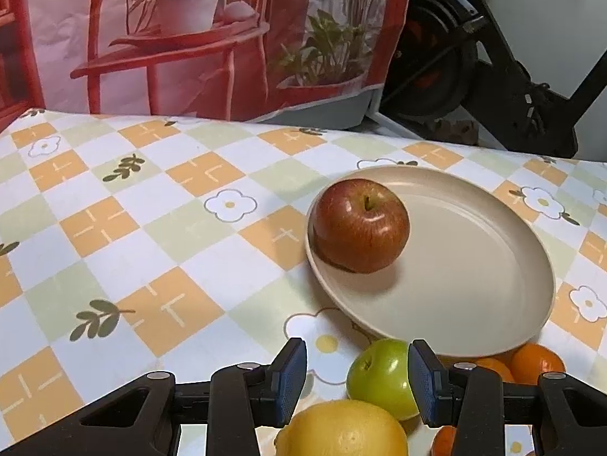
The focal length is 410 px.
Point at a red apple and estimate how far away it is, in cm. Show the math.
Pixel: (361, 223)
Endpoints: (314, 207), (406, 242)
Apparent span = √((406 - 314)² + (242 - 207)²) = 98 px
Actual span ≈ 6.5 cm
Distance from the camera = focal length × actual span / apparent span = 410 × 6.5 / 98 = 27.2 cm
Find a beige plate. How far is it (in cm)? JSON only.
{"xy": [471, 285], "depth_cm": 30.9}
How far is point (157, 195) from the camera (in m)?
0.324
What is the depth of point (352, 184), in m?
0.273
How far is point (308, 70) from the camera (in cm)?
101.9
